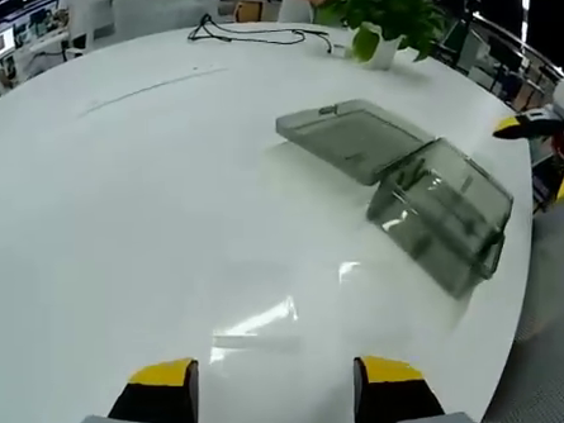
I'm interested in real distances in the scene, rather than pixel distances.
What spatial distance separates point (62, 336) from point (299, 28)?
1.247 metres

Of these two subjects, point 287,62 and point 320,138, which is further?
point 287,62

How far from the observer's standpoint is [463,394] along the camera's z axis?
125mm

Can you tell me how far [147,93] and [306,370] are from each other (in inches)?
16.59

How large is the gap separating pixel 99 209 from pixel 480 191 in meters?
0.399

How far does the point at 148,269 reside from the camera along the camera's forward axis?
0.538ft

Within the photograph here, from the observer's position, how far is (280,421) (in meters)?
0.112

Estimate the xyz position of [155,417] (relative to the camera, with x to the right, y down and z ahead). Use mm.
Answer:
(-39, 61, 56)

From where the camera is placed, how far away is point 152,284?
0.157 m

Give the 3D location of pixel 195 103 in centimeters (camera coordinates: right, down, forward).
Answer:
(-11.5, -15.1, 33.3)

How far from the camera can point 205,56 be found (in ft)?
1.669

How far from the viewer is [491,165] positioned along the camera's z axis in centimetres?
37.9

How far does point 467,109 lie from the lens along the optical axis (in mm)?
613

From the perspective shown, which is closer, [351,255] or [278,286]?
[278,286]

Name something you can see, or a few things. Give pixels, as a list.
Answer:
- clear strip (256, 322)

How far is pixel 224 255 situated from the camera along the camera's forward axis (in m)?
0.181

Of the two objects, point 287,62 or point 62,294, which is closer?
point 62,294

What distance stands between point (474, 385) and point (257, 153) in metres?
0.286
